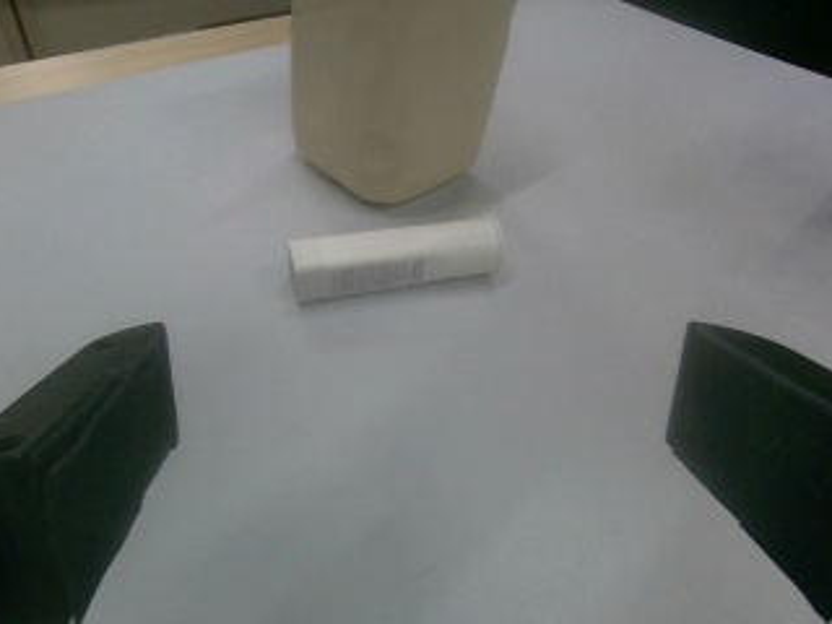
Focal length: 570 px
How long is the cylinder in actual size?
3.5 inches
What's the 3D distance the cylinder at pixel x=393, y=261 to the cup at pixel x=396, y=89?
2.8 inches
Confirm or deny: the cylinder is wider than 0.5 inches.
Yep
